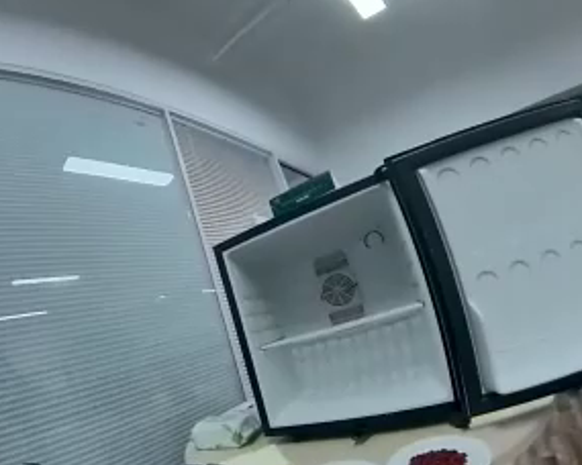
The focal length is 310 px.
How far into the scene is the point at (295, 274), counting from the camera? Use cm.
86.0 cm.
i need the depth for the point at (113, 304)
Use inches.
39.4 in.
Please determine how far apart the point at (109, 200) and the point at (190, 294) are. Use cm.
56.2 cm.
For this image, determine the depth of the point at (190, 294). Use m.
1.348 m.
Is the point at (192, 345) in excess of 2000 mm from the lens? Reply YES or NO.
NO.
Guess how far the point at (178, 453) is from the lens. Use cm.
90.9 cm.
